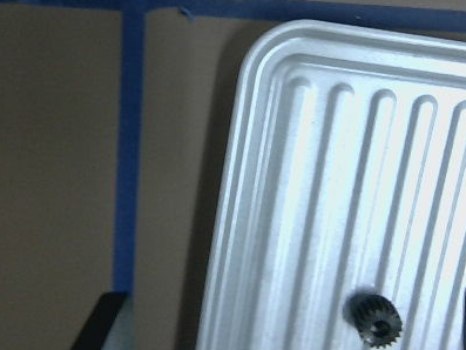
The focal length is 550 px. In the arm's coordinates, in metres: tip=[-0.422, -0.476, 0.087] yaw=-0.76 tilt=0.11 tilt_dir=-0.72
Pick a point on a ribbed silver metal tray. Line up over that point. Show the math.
Ribbed silver metal tray: pixel (404, 163)
Where the gripper would land: (257, 207)
Error right in the picture ≈ 0.070 m
Error up in the picture ≈ 0.017 m
Picture right, in the arm's axes = (cos(yaw), sin(yaw)) = (cos(-0.76), sin(-0.76)) = (0.725, -0.689)
Picture up, in the arm's axes = (-sin(yaw), cos(yaw)) = (0.689, 0.725)
Move = error right × picture right + error up × picture up = 0.070 × (0.725, -0.689) + 0.017 × (0.689, 0.725) = (0.062, -0.036) m
New position = tip + move = (-0.422, -0.476) + (0.062, -0.036) = (-0.360, -0.512) m
Length of the move = √(0.062² + (-0.036)²) = 0.072 m
Lined up before the move (within 0.02 m)? 0.072 ≥ 0.02, so no
